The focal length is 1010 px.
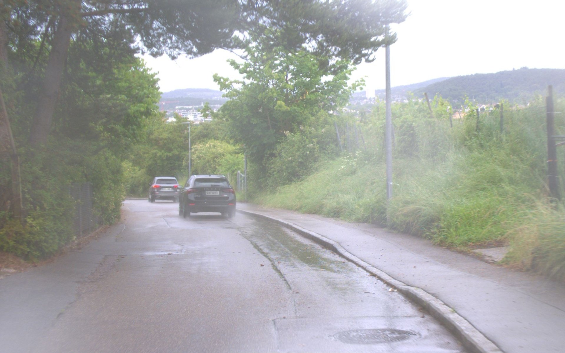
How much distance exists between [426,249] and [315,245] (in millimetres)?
3736

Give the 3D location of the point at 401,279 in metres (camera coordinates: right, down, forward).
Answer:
(1.59, 1.39, 13.26)

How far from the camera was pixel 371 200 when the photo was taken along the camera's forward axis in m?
27.0

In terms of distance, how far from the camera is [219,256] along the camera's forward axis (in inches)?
703

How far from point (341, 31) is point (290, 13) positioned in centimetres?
114

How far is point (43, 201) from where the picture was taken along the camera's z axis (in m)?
16.1

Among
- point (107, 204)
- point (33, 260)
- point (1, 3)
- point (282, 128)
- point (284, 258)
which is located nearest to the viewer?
point (33, 260)

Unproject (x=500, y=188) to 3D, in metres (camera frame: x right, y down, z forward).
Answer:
(4.09, 0.29, 18.75)

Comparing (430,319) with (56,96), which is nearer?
(430,319)

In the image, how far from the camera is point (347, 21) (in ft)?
58.8

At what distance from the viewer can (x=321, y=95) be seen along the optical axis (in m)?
43.8

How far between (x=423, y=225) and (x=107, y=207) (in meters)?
8.20

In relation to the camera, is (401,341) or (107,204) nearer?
(401,341)

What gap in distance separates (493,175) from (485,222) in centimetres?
235

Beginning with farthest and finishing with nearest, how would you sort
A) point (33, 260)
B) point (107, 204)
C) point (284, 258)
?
point (107, 204)
point (284, 258)
point (33, 260)

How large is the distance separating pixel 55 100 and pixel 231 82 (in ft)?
81.9

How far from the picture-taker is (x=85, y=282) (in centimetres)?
1358

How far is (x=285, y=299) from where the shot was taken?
11566mm

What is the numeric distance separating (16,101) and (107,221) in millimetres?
9331

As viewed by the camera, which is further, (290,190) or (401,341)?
(290,190)

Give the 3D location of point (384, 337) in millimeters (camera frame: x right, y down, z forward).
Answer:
(917, 1440, 8876)

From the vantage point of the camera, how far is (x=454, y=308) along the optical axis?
31.5 feet

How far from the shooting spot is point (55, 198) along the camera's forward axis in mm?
15687
